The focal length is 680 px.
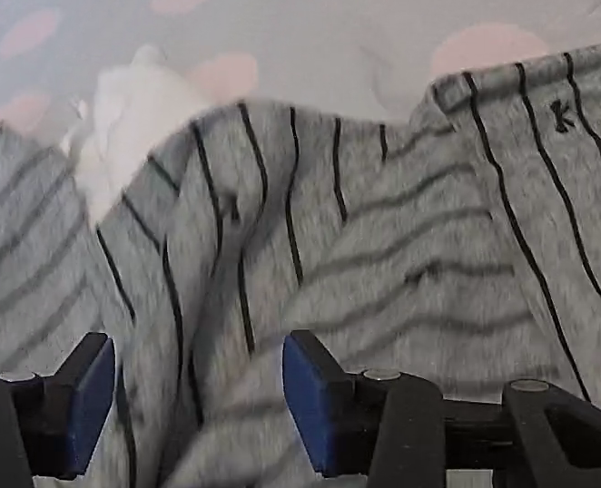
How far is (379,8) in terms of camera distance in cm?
43.5

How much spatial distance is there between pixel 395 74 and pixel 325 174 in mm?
105

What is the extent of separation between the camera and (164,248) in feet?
0.96

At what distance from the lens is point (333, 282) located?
28.5 cm

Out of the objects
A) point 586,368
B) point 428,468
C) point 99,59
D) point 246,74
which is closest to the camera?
point 428,468

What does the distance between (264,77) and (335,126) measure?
0.362 feet

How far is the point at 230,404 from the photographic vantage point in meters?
0.26

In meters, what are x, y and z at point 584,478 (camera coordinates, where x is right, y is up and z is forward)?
(0.034, -0.028, 0.073)

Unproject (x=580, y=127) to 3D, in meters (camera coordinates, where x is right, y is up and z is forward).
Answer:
(0.141, 0.055, 0.316)

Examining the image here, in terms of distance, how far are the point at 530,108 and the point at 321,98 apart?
0.13m

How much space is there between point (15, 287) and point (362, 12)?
282mm

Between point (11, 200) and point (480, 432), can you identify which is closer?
point (480, 432)

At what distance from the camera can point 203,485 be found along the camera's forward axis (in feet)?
0.78

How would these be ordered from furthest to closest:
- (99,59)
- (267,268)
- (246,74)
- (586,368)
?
(99,59)
(246,74)
(267,268)
(586,368)

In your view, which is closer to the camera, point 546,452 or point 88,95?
point 546,452

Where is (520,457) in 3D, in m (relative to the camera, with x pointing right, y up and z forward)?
(0.030, -0.028, 0.084)

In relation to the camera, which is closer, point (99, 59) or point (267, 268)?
point (267, 268)

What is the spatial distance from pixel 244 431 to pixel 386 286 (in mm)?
83

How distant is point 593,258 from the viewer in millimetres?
280

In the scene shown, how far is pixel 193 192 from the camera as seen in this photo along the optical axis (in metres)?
0.30

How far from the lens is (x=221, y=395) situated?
262 millimetres

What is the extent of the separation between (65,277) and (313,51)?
21.3cm

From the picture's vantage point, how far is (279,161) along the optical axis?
1.030ft
